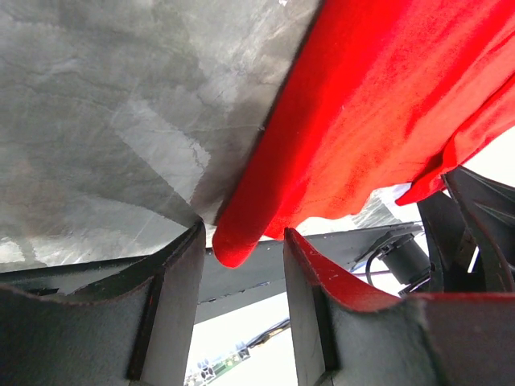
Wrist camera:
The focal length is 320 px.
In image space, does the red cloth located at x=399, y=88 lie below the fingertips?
No.
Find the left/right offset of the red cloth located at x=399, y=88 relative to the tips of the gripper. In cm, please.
Right by 6.6 cm.
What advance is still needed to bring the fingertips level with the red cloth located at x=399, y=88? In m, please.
0.039 m.
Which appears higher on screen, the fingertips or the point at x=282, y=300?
The fingertips.
